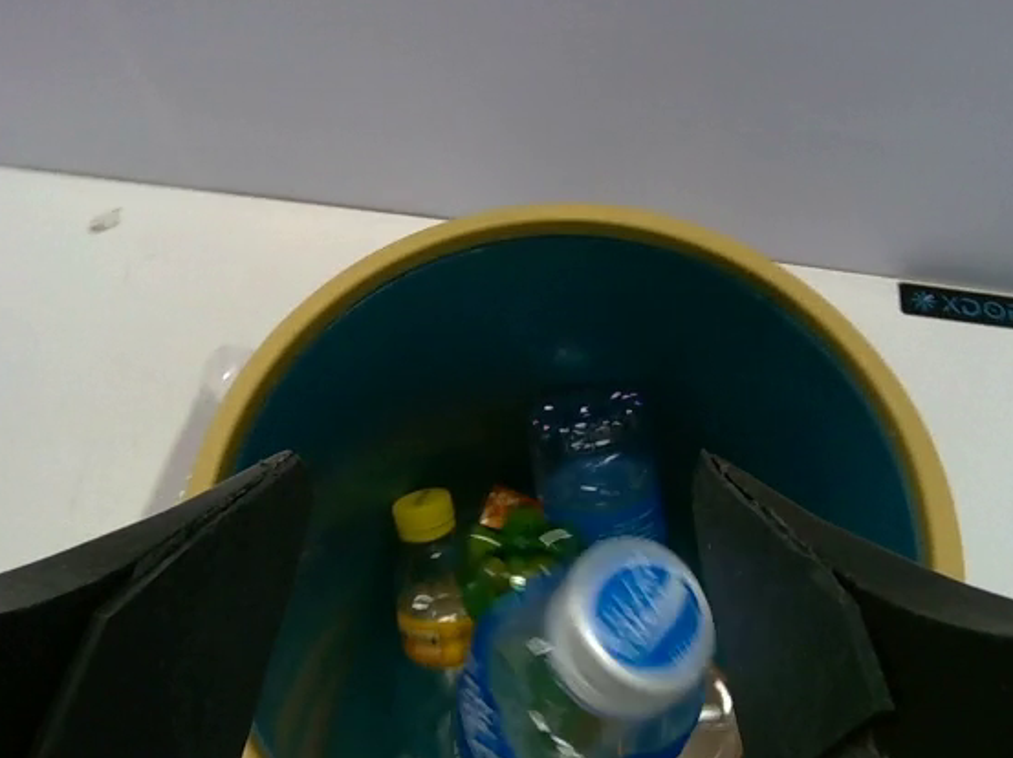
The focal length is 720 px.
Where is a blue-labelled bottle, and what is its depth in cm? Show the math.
Pixel: (596, 473)
Opposite edges: (537, 477), (653, 461)
Apparent size = sqrt((653 - 537)^2 + (477 - 461)^2) = 117 px
Actual size: about 5.8 cm
Distance = focal length * actual size / apparent size = 720 * 5.8 / 117 = 35.7 cm
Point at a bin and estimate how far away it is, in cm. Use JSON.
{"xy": [402, 379], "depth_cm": 32.7}
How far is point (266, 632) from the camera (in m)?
0.126
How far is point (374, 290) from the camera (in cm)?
28.4
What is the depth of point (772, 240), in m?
0.603
